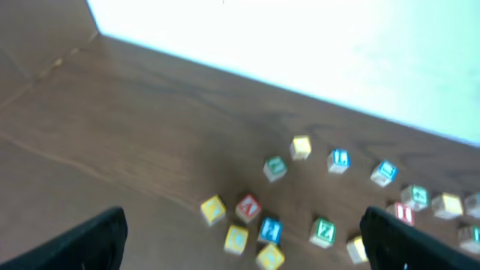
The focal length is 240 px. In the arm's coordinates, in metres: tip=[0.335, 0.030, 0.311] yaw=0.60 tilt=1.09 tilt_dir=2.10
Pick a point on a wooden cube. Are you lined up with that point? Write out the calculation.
Wooden cube: at (237, 235)
Spot straight below the gripper: below the image
Gap right in the image ≈ 0.031 m
Gap up in the image ≈ 0.065 m
Image right, in the arm's axes = (cos(yaw), sin(yaw)) = (cos(0.60), sin(0.60)) = (0.825, 0.565)
Image up, in the arm's axes = (-sin(yaw), cos(yaw)) = (-0.565, 0.825)
Move = gap right × image right + gap up × image up = 0.031 × (0.825, 0.565) + 0.065 × (-0.565, 0.825) = (-0.011, 0.071) m
Goal = tip + move = (0.335, 0.030) + (-0.011, 0.071) = (0.324, 0.101) m
Distance to move = √((-0.011)² + 0.071²) = 0.072 m
Lined up (within 0.02 m)? 0.072 ≥ 0.02, so no
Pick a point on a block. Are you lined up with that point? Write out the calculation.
Block: at (212, 207)
Spot straight below the gripper: below the image
Gap right in the image ≈ -0.009 m
Gap up in the image ≈ 0.107 m
Image right, in the arm's axes = (cos(yaw), sin(yaw)) = (cos(0.60), sin(0.60)) = (0.825, 0.565)
Image up, in the arm's axes = (-sin(yaw), cos(yaw)) = (-0.565, 0.825)
Move = gap right × image right + gap up × image up = -0.009 × (0.825, 0.565) + 0.107 × (-0.565, 0.825) = (-0.068, 0.083) m
Goal = tip + move = (0.335, 0.030) + (-0.068, 0.083) = (0.267, 0.113) m
Distance to move = √((-0.068)² + 0.083²) = 0.107 m
Lined up (within 0.02 m)? 0.107 ≥ 0.02, so no
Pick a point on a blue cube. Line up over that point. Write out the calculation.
Blue cube: at (272, 227)
Spot straight below the gripper: below the image
Gap right in the image ≈ 0.085 m
Gap up in the image ≈ 0.079 m
Image right, in the arm's axes = (cos(yaw), sin(yaw)) = (cos(0.60), sin(0.60)) = (0.825, 0.565)
Image up, in the arm's axes = (-sin(yaw), cos(yaw)) = (-0.565, 0.825)
Move = gap right × image right + gap up × image up = 0.085 × (0.825, 0.565) + 0.079 × (-0.565, 0.825) = (0.025, 0.113) m
Goal = tip + move = (0.335, 0.030) + (0.025, 0.113) = (0.360, 0.143) m
Distance to move = √(0.025² + 0.113²) = 0.116 m
Lined up before moving (within 0.02 m)? 0.116 ≥ 0.02, so no
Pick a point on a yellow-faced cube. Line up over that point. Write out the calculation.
Yellow-faced cube: at (301, 146)
Spot straight below the gripper: below the image
Gap right in the image ≈ 0.151 m
Gap up in the image ≈ 0.231 m
Image right, in the arm's axes = (cos(yaw), sin(yaw)) = (cos(0.60), sin(0.60)) = (0.825, 0.565)
Image up, in the arm's axes = (-sin(yaw), cos(yaw)) = (-0.565, 0.825)
Move = gap right × image right + gap up × image up = 0.151 × (0.825, 0.565) + 0.231 × (-0.565, 0.825) = (-0.006, 0.276) m
Goal = tip + move = (0.335, 0.030) + (-0.006, 0.276) = (0.329, 0.306) m
Distance to move = √((-0.006)² + 0.276²) = 0.276 m
Lined up before moving (within 0.02 m)? 0.276 ≥ 0.02, so no
